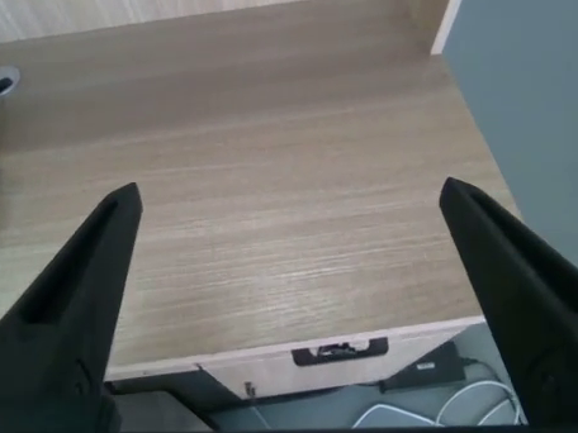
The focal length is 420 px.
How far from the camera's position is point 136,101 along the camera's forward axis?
1.617 ft

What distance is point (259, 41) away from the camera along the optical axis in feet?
1.795

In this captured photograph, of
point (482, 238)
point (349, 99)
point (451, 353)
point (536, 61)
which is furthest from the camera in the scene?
point (536, 61)

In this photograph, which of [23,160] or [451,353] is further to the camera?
[451,353]

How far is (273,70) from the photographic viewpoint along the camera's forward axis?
52.2 cm

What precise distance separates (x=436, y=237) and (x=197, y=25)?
0.417 meters

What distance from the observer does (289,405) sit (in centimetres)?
99.4

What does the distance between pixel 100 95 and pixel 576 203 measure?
1.298m

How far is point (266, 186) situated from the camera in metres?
0.443

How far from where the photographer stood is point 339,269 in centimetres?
40.7

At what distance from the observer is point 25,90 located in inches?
19.65

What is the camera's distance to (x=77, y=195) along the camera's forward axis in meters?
0.429

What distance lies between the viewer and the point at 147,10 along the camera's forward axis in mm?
550

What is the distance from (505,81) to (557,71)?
197 millimetres

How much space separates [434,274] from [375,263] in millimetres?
56

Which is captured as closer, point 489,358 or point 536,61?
point 489,358

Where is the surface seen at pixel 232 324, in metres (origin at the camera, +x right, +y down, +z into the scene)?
(-0.052, 0.099, 0.375)

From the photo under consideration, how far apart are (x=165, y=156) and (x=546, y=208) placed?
1170 mm

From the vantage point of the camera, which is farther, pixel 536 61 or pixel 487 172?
pixel 536 61

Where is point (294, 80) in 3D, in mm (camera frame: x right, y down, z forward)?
(6, -169, 515)

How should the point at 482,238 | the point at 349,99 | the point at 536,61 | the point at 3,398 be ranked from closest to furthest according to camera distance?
the point at 3,398 < the point at 482,238 < the point at 349,99 < the point at 536,61

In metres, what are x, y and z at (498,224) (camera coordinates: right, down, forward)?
(0.053, 0.002, 0.108)

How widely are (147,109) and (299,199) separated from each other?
219 mm
